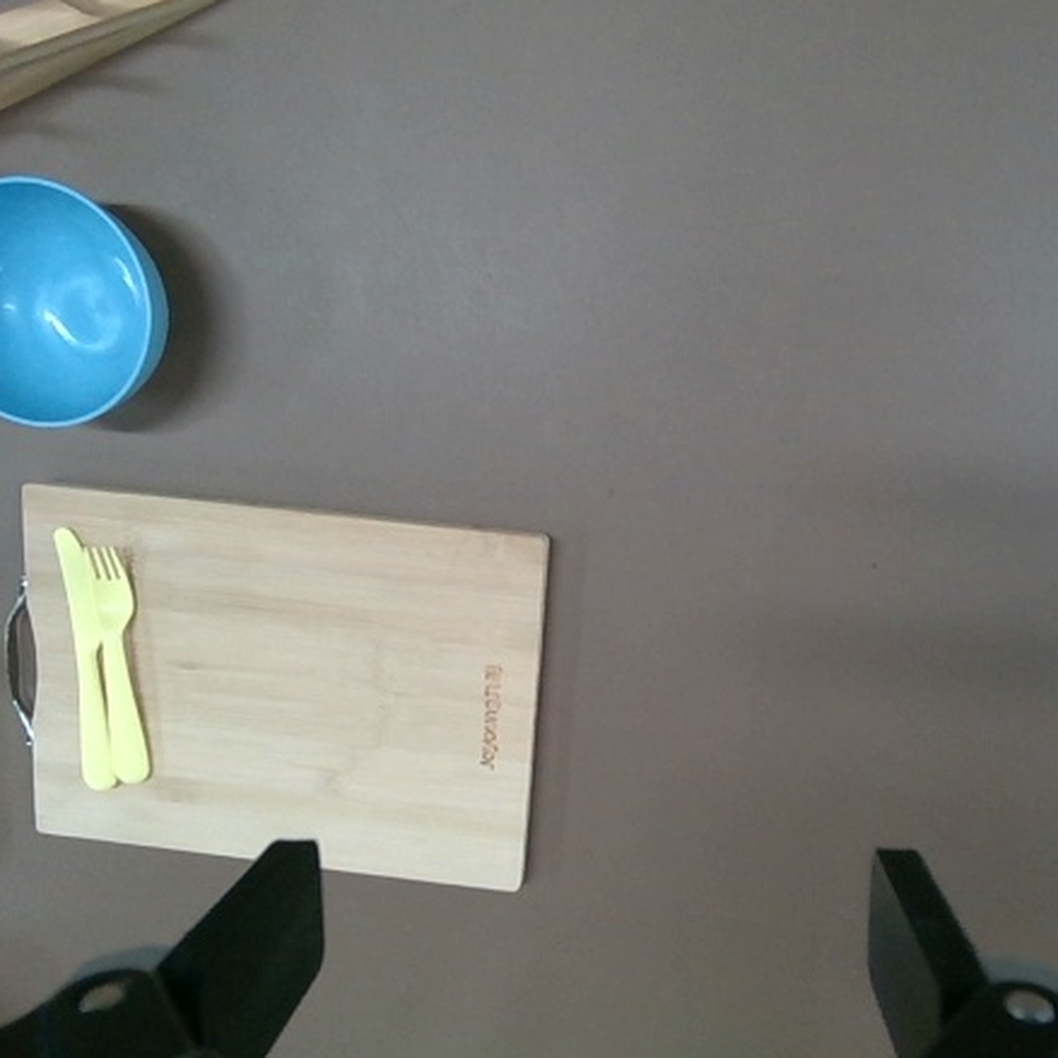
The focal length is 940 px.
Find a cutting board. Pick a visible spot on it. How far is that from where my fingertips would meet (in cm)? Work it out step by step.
Where the fingertips would meet: at (597, 900), depth ≈ 16.4 cm
Cutting board: at (287, 683), depth ≈ 59.2 cm
Ahead = object depth − fingertip depth = 59.2 − 16.4 = 42.8 cm
Right of the fingertips ≈ -22.4 cm
Down from the fingertips ≈ 2.4 cm
Total distance = √(ahead² + right² + down²) = √(42.8² + (-22.4)² + 2.4²) = 48.4 cm
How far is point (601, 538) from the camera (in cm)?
57.9
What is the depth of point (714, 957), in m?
0.63
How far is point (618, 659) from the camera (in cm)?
59.3
